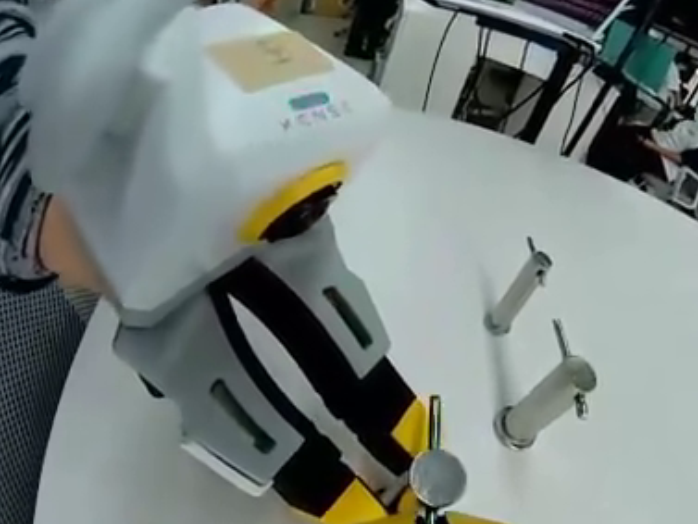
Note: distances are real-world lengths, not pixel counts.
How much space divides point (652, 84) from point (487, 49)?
78.8 centimetres

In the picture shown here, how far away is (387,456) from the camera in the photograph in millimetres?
140

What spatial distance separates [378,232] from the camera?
290 millimetres

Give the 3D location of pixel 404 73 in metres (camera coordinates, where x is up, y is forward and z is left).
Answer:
(0.971, 1.823, -0.240)

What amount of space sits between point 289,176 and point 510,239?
0.935 feet

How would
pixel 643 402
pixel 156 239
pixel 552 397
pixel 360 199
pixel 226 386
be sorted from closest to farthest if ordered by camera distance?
pixel 156 239 → pixel 226 386 → pixel 552 397 → pixel 643 402 → pixel 360 199

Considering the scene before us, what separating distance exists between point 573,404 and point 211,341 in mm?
149

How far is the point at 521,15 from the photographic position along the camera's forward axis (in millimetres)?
436

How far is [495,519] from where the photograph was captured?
150mm

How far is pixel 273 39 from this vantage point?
0.078 meters

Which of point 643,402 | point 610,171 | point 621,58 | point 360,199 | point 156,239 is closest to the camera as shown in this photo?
point 156,239

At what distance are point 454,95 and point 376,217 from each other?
5.971 ft

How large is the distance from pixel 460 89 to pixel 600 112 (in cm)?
74.0

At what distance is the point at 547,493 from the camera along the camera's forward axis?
0.528 feet

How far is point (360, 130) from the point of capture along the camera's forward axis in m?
0.080

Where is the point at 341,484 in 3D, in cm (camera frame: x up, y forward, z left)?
(-7.3, 11.6, 0.4)

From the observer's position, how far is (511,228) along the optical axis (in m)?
0.329

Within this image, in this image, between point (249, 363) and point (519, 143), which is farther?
point (519, 143)

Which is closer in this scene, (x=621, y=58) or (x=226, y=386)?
(x=226, y=386)

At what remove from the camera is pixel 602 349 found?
0.244 meters

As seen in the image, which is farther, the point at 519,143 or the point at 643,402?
the point at 519,143

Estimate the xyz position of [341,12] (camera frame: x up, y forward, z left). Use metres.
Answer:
(2.955, 3.932, 0.208)

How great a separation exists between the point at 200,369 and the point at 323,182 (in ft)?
0.211
